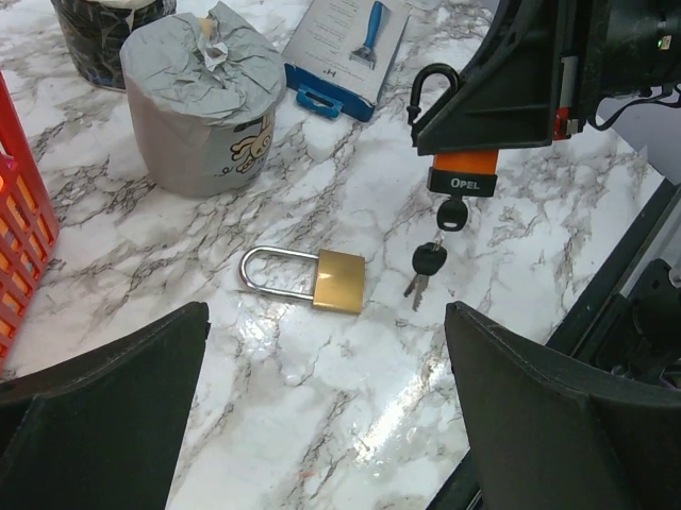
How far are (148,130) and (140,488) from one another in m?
0.29

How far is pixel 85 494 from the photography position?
8.0 centimetres

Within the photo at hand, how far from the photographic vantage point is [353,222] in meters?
0.43

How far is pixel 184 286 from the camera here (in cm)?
35.8

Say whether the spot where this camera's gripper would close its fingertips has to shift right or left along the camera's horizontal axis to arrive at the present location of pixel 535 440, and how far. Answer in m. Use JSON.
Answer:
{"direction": "right", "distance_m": 0.044}

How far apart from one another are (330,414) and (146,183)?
0.876ft

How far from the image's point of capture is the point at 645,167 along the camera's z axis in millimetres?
601

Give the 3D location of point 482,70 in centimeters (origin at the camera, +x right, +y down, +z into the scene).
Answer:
(8.5, -11.6, 25.3)

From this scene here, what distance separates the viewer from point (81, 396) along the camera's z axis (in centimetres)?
7.8

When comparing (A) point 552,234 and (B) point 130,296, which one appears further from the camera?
(A) point 552,234

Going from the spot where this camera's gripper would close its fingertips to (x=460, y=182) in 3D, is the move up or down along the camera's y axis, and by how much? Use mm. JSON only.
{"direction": "up", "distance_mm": 73}

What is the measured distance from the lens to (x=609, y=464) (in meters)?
0.06

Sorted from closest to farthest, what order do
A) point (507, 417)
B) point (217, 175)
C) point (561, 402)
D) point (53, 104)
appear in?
point (561, 402), point (507, 417), point (217, 175), point (53, 104)

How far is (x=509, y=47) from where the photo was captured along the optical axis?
241 millimetres

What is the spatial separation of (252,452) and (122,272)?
18.3cm

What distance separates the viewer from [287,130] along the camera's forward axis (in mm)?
451

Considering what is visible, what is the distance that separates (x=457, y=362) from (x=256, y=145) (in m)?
0.28

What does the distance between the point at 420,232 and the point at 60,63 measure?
0.40 m

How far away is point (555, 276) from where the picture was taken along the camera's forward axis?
18.78 inches

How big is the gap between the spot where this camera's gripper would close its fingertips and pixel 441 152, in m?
0.17

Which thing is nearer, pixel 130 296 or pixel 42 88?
pixel 130 296

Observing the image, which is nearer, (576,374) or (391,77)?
(576,374)

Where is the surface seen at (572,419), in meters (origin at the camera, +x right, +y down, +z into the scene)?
(0.037, 0.026, 0.067)

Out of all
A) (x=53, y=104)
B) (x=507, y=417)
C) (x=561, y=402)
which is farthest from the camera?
(x=53, y=104)

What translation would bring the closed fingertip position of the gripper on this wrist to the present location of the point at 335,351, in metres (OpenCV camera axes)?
(-0.001, 0.063, 0.225)

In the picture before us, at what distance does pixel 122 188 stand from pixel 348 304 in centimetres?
23.0

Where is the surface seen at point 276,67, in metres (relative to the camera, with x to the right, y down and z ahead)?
(-0.053, -0.152, 0.326)
